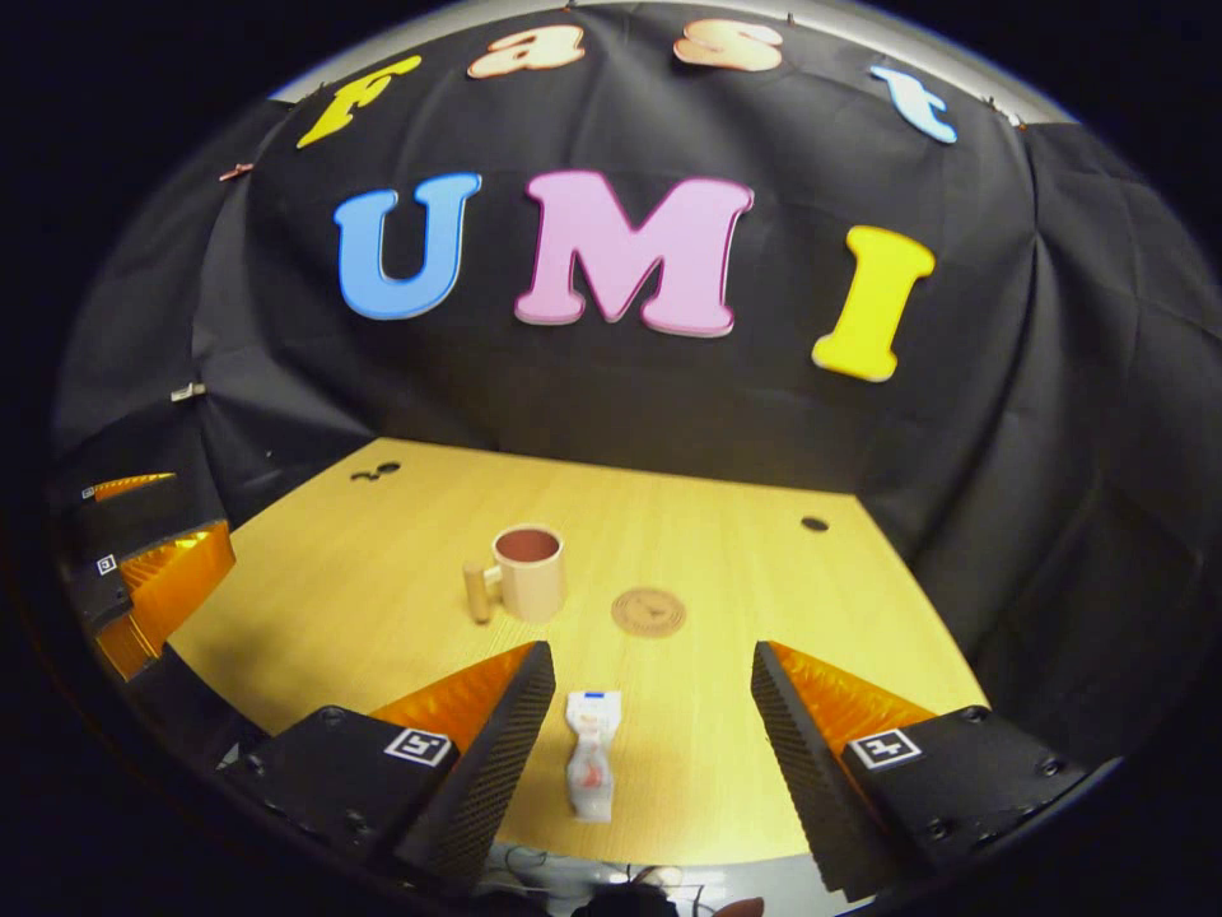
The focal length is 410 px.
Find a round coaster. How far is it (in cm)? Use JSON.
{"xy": [648, 613], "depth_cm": 44.0}
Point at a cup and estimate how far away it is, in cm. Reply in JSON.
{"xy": [525, 571], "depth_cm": 37.7}
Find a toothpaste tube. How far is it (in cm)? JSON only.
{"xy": [592, 704], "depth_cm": 29.4}
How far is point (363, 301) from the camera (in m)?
0.564
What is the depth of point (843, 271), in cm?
53.8
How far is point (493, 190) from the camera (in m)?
0.479
